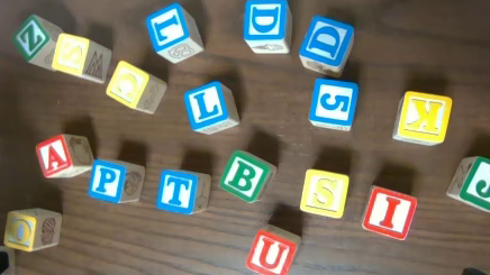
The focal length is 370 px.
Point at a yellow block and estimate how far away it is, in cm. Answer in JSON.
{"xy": [326, 184], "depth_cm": 25.3}
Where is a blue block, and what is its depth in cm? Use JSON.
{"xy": [177, 185], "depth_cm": 27.6}
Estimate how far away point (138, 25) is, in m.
0.32
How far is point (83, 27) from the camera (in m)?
0.33
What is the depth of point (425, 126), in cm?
23.9
